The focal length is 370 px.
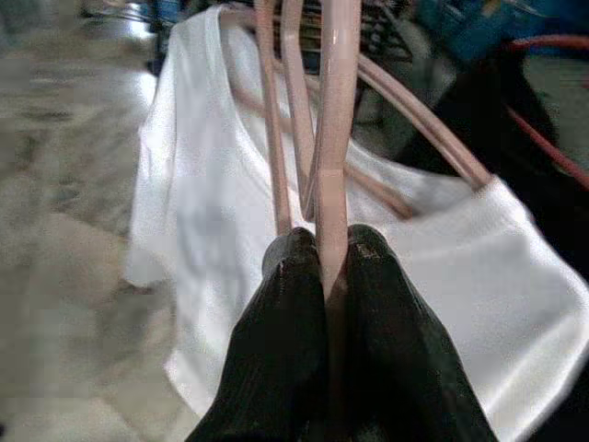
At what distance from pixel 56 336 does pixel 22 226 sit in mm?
375

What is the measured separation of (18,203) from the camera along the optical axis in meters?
1.094

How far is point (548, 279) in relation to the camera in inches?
5.92

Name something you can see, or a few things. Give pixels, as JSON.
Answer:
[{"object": "pink hanger", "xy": [333, 121]}]

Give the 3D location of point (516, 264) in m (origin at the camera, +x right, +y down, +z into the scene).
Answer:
(0.095, 0.020, 0.156)

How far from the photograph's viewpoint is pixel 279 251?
0.083 meters

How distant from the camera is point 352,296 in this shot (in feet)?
0.233

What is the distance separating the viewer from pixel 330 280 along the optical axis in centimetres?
7.7

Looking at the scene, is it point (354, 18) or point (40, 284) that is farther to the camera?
point (40, 284)

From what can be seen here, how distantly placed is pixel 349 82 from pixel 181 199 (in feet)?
1.184

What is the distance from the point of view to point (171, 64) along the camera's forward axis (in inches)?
12.86

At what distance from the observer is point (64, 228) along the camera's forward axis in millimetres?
1048

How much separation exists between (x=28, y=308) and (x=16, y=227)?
273mm

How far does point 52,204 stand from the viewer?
1.103 meters

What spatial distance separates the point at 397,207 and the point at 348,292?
14.1 cm

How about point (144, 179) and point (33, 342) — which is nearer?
point (144, 179)

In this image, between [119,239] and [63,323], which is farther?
[119,239]

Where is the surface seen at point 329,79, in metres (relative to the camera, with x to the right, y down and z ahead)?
(0.008, -0.029, 0.079)
